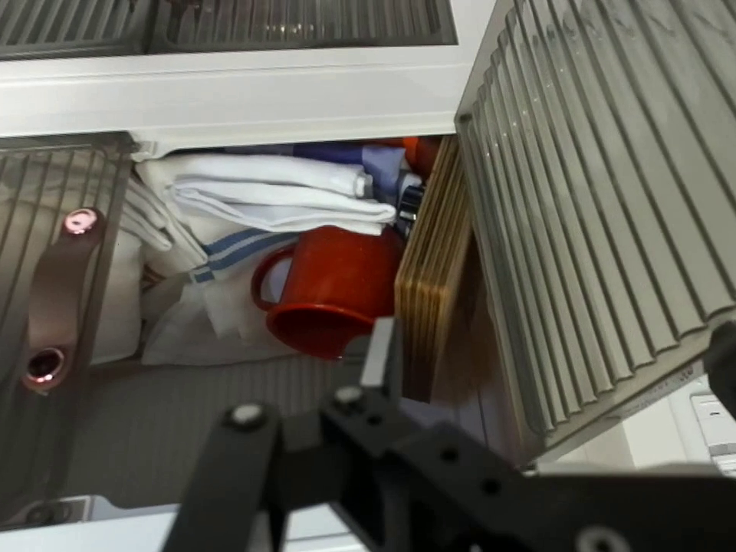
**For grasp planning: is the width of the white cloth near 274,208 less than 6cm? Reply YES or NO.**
YES

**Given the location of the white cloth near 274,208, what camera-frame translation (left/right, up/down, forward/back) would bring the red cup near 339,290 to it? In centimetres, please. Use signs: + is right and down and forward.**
(-3.8, -5.0, -0.8)

